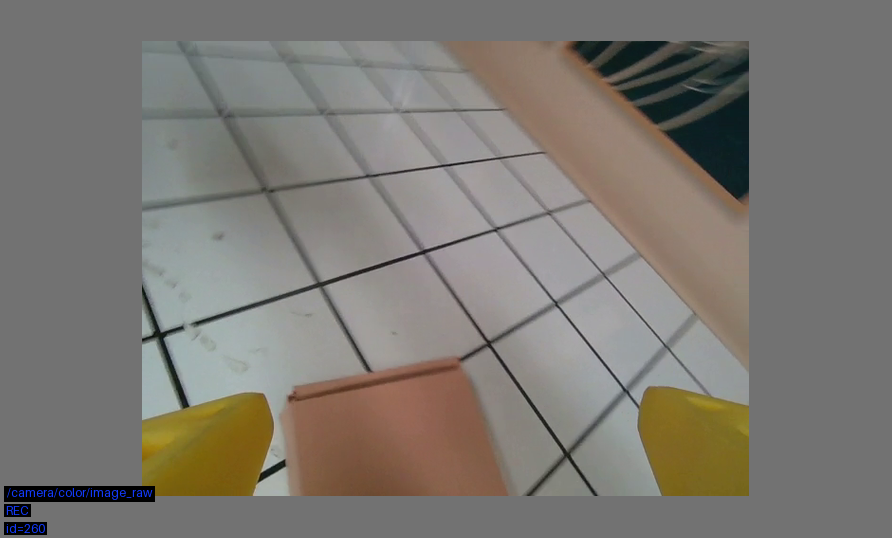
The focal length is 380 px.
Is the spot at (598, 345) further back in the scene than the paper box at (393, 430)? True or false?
true
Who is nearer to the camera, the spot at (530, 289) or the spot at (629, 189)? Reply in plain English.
Checking the spot at (530, 289) against the spot at (629, 189), the one with less depth is the spot at (530, 289).
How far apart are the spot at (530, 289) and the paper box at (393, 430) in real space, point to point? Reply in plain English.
Measured point to point, the spot at (530, 289) and the paper box at (393, 430) are 19.4 centimeters apart.
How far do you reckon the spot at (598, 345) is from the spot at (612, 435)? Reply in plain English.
A string stretched from the spot at (598, 345) to the spot at (612, 435) would measure 8.5 centimeters.
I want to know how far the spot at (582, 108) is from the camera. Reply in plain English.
Along the camera's viewing axis, the spot at (582, 108) is 53.3 centimeters out.
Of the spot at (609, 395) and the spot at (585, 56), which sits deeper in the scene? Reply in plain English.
Of the pair the spot at (609, 395) and the spot at (585, 56), the one farther out is the spot at (585, 56).
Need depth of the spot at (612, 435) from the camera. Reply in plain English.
The camera is separated from the spot at (612, 435) by 30.4 centimeters.
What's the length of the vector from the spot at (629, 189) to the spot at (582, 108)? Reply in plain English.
The vector from the spot at (629, 189) to the spot at (582, 108) has a length of 13.5 centimeters.
